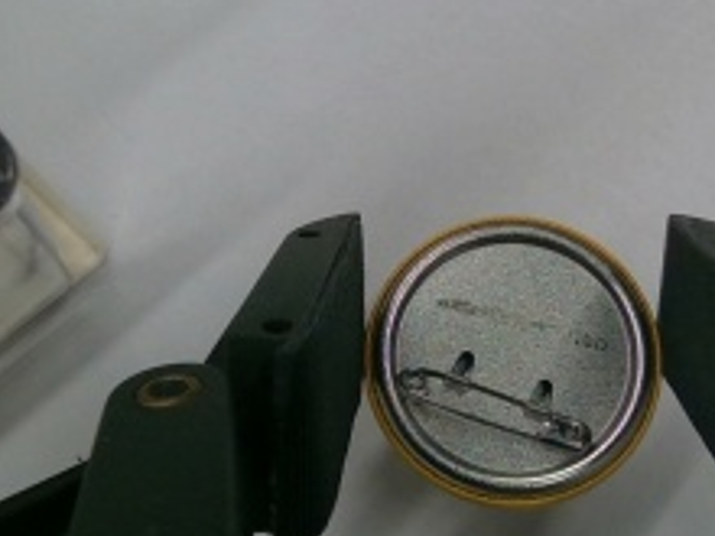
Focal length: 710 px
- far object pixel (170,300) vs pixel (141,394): pixel (170,300)
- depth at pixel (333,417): 8 cm
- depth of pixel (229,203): 15 cm
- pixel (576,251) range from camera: 10 cm
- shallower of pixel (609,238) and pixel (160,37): pixel (609,238)
